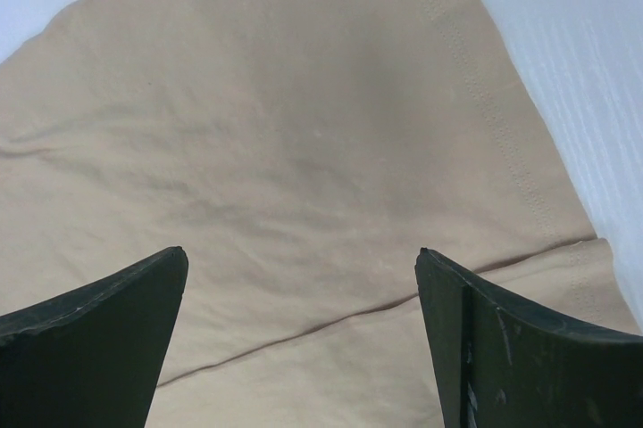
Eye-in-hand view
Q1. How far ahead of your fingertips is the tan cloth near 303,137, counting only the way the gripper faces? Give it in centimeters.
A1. I'd say 8.9 cm.

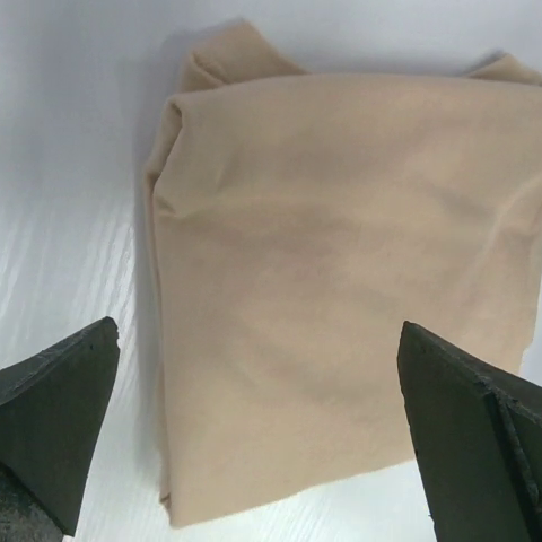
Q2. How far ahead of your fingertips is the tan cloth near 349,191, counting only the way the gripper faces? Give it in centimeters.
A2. I'd say 9.7 cm.

